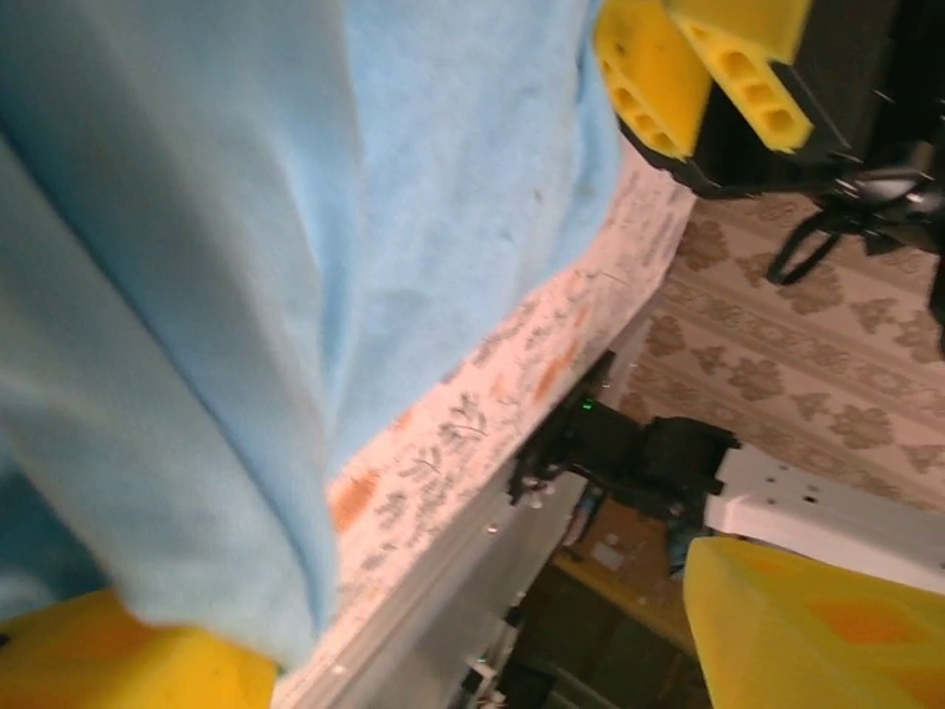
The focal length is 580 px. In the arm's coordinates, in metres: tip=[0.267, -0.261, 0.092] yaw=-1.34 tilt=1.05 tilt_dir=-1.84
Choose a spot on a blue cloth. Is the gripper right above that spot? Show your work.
Blue cloth: at (316, 207)
Spot straight below the gripper: (161, 358)
Error right in the picture ~ 0.032 m
Error up in the picture ~ 0.027 m
Picture right, in the arm's axes = (cos(yaw), sin(yaw)) = (cos(-1.34), sin(-1.34)) = (0.229, -0.973)
Picture up, in the arm's axes = (-sin(yaw), cos(yaw)) = (0.973, 0.229)
Move = error right * picture right + error up * picture up = 0.032 * (0.229, -0.973) + 0.027 * (0.973, 0.229) = (0.034, -0.025) m
Target = tip + move = (0.267, -0.261) + (0.034, -0.025) = (0.301, -0.286) m
Length of the move = sqrt(0.034**2 + (-0.025)**2) = 0.042 m
Lined up (within 0.02 m)? 0.042 >= 0.02, so no
